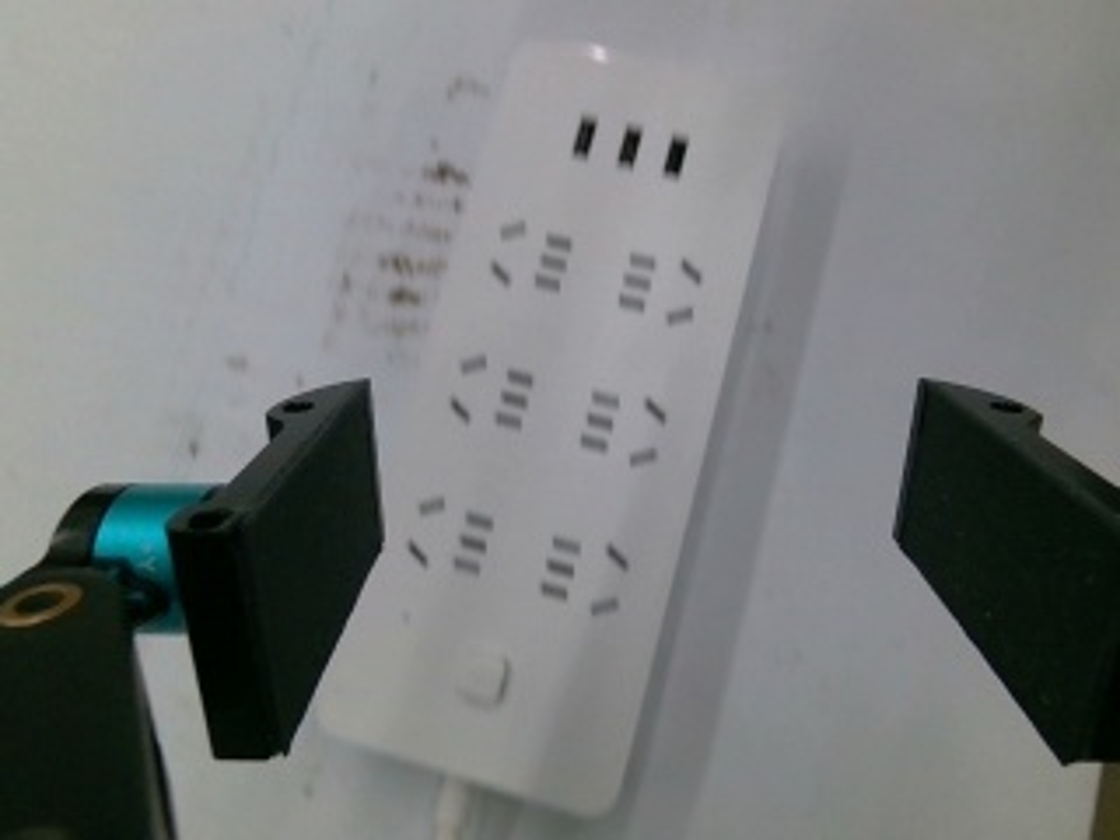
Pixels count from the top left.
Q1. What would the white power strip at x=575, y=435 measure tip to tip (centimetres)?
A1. 21.3

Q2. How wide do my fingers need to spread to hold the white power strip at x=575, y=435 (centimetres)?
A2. 8.3

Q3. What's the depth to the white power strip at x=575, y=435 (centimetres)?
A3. 21.4

